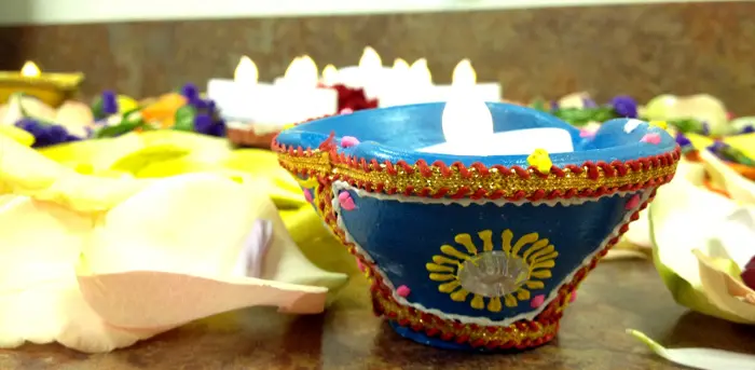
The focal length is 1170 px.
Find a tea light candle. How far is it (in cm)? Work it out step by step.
Pixel: (482, 136)
Opposite edges: (441, 122), (573, 148)
Span in the image = √((573 − 441)² + (148 − 122)²) = 135 px
Physical span ≈ 3.3 cm
Distance = focal length × physical span / span in the image = 1170 × 3.3 / 135 = 28.6 cm
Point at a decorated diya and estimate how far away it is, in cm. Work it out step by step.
Pixel: (477, 211)
Opposite edges: (309, 199), (635, 215)
Span in the image = √((635 − 309)² + (215 − 199)²) = 326 px
Physical span ≈ 7.6 cm
Distance = focal length × physical span / span in the image = 1170 × 7.6 / 326 = 27.3 cm
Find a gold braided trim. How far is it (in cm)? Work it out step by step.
Pixel: (482, 180)
Opposite edges: (282, 164), (670, 177)
Span in the image = √((670 − 282)² + (177 − 164)²) = 388 px
Physical span ≈ 8.3 cm
Distance = focal length × physical span / span in the image = 1170 × 8.3 / 388 = 25.0 cm
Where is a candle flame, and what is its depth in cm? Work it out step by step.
Pixel: (466, 119)
Opposite edges: (448, 100), (486, 137)
Span in the image = √((486 − 448)² + (137 − 100)²) = 53 px
Physical span ≈ 1.3 cm
Distance = focal length × physical span / span in the image = 1170 × 1.3 / 53 = 28.7 cm
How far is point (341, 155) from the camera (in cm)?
26.3
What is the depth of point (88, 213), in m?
0.32
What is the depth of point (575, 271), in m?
0.28
